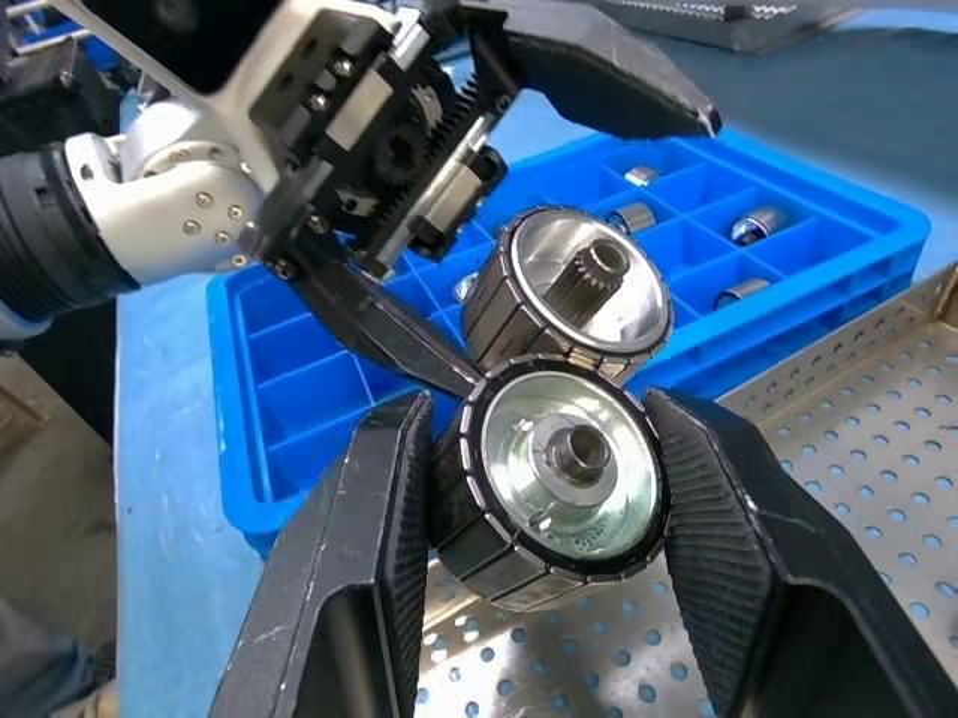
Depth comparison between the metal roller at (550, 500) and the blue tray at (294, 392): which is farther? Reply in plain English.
Comparing the blue tray at (294, 392) and the metal roller at (550, 500), the more distant object is the blue tray.
